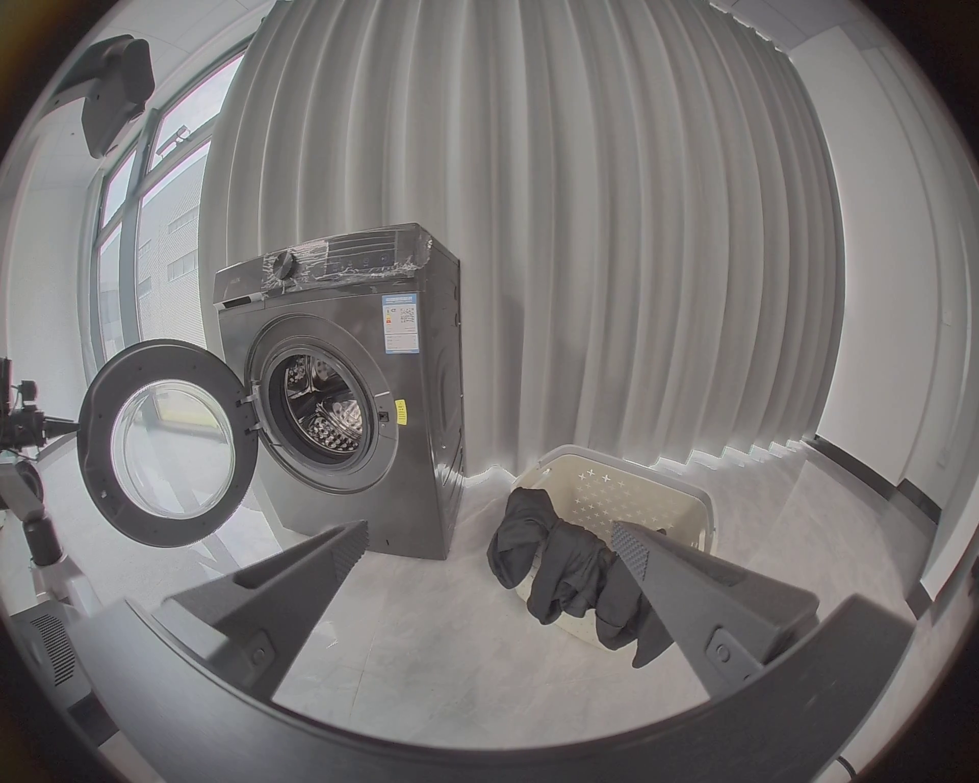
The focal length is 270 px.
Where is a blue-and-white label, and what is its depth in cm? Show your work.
Position in the image: (399, 308)
Edges: (399, 294), (401, 353)
Span in pixels = sqrt((401 - 399)^2 + (353 - 294)^2) = 59 px
Actual span: about 10.8 cm
Distance = focal length * actual span / span in pixels = 270 * 10.8 / 59 = 49.4 cm
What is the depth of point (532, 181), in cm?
70.4
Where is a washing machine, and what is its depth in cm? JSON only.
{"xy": [334, 392], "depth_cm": 85.2}
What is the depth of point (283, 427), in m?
0.593
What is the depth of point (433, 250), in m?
0.505
